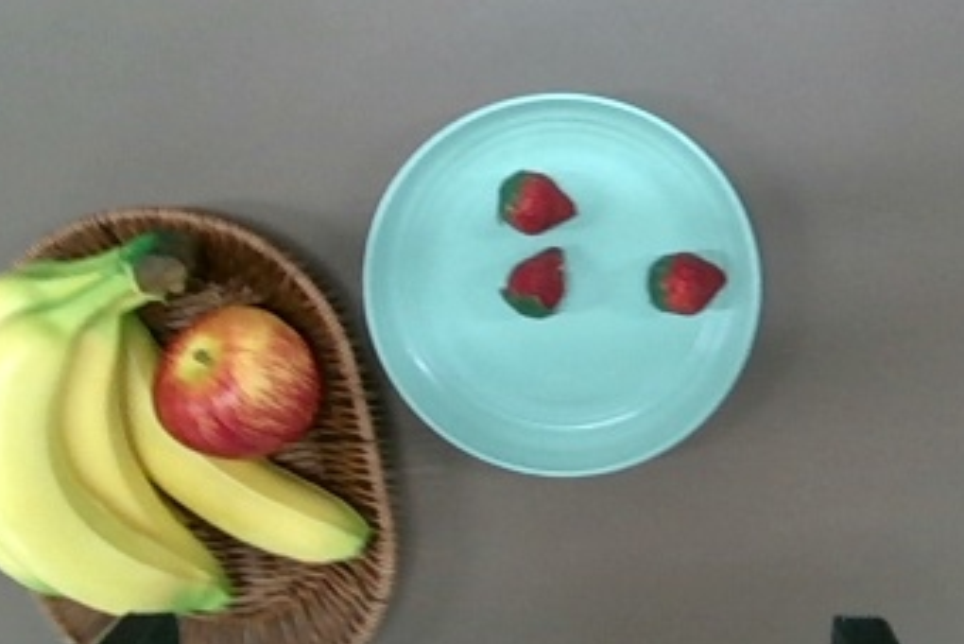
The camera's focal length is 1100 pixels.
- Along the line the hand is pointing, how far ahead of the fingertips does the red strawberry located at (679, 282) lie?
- 38 centimetres forward.
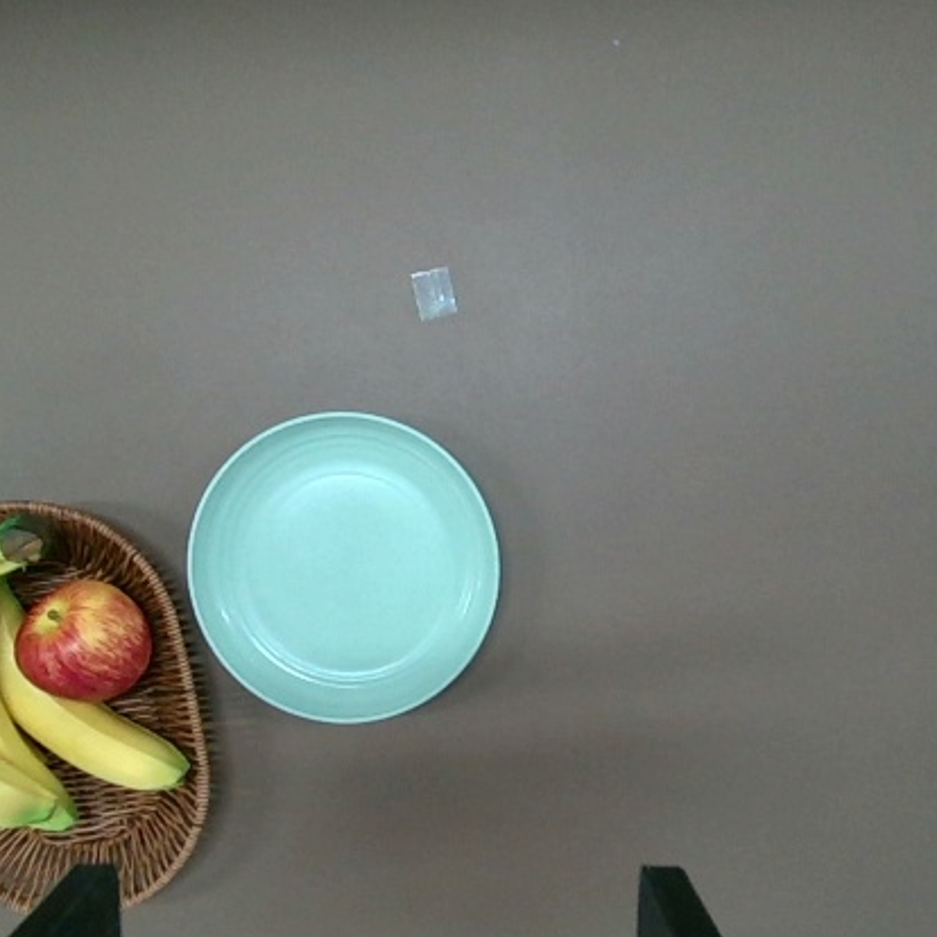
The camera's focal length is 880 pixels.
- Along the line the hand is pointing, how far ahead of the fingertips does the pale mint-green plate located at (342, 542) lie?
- 41 centimetres forward.
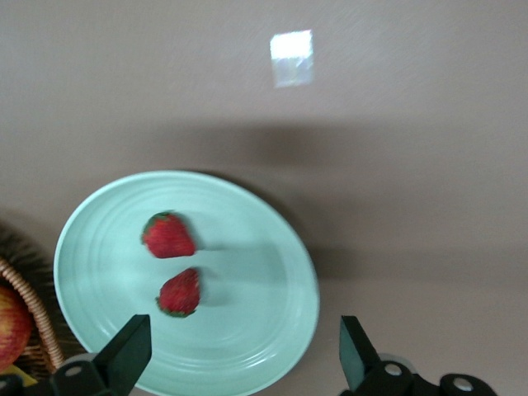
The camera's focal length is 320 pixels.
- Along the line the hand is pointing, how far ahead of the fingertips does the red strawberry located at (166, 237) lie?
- 6 centimetres forward.
